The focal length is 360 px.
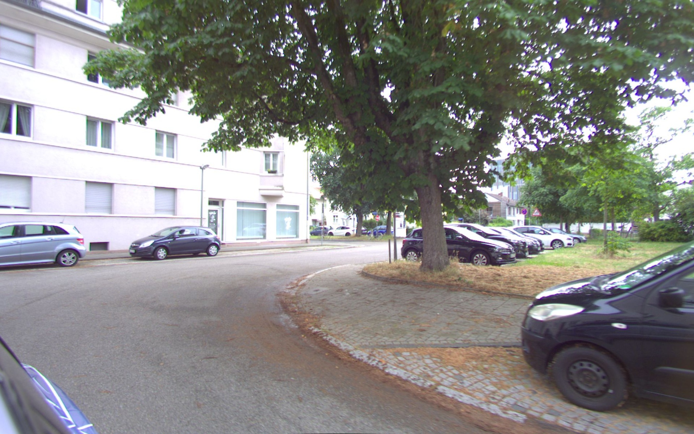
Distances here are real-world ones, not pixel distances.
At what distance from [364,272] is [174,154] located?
15.4 metres

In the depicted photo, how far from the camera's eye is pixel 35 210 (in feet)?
50.5

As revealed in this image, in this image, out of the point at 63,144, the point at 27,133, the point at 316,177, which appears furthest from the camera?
the point at 316,177

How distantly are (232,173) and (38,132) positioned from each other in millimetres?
9708

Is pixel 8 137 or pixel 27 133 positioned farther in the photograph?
pixel 27 133

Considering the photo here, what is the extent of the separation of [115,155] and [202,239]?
6.10m

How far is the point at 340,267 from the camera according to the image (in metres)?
12.8

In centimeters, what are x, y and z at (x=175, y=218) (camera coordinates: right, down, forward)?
(-927, 17, 2007)

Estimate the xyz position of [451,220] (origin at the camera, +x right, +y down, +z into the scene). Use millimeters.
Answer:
(3004, 131, 9859)

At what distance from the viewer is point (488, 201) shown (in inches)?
375

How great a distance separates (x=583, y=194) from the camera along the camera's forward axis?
81.8 ft

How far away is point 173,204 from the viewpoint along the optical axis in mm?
20130

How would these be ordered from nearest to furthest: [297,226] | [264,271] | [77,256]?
[264,271], [77,256], [297,226]

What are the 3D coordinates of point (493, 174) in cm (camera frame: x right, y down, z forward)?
(375, -99, 891)

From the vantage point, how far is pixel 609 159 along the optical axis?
30.1ft

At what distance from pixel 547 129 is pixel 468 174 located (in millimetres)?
2388

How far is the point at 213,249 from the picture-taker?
692 inches

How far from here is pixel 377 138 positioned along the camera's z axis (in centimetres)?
896

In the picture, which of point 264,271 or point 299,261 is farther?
point 299,261

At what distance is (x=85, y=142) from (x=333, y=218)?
51274 millimetres

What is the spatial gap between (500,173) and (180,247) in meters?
13.5

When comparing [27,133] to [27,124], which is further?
[27,133]

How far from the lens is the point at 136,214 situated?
18447mm
